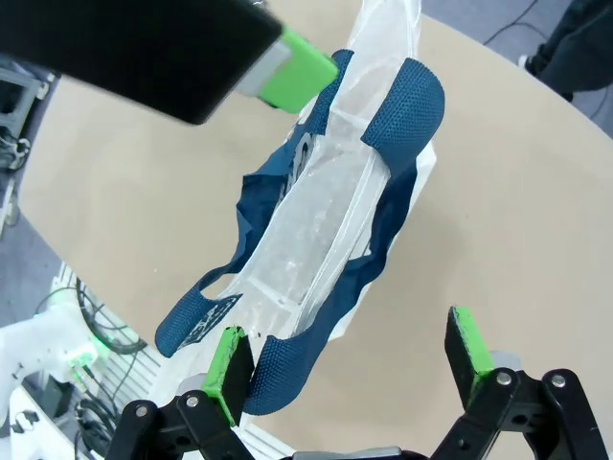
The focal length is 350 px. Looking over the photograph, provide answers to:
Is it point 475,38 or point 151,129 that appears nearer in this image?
point 151,129

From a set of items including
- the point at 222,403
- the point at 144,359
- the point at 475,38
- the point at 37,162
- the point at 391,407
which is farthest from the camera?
the point at 475,38

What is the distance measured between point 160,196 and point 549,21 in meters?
1.680

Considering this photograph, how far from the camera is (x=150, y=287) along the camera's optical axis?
18.43 inches

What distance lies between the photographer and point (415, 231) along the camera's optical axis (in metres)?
0.385

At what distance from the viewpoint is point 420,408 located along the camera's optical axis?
391 millimetres

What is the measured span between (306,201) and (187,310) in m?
0.066

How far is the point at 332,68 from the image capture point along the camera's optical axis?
0.092 meters

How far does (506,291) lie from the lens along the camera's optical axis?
0.363 m

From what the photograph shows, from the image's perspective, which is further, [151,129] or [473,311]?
[151,129]

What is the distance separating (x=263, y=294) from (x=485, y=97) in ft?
1.218

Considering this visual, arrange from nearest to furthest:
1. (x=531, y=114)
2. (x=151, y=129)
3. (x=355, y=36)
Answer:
(x=355, y=36) → (x=531, y=114) → (x=151, y=129)

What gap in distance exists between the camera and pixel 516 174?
0.354 m

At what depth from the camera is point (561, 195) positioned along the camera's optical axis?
1.119ft

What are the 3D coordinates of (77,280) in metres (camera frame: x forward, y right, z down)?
(0.670, -0.526, 0.099)

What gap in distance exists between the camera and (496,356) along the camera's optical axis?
0.103 meters

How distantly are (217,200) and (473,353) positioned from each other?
384 mm

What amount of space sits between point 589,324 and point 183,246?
0.559 metres

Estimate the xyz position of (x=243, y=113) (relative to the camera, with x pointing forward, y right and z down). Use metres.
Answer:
(0.425, -0.082, -0.160)

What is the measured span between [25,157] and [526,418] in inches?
105.88

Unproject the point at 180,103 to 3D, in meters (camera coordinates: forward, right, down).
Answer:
(0.062, -0.025, -0.026)

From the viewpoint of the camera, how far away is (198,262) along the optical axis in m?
0.447
